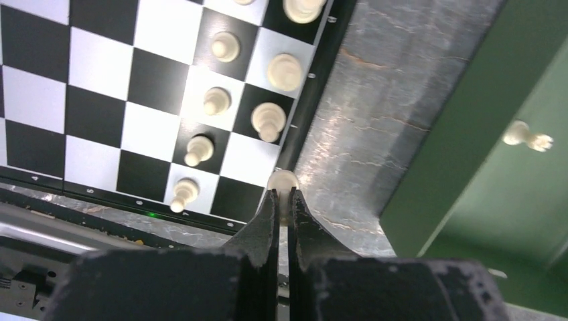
Please report the distance between the lens and the surface at column 532, row 304. Report lengths in cm. A rough figure will do. -> 20cm
Now determine: the surface at column 65, row 124 or the surface at column 502, row 202, which is farther from the camera? -> The surface at column 502, row 202
Which of these is closer to the viewer: the surface at column 543, row 280 or the surface at column 456, row 55? -> The surface at column 456, row 55
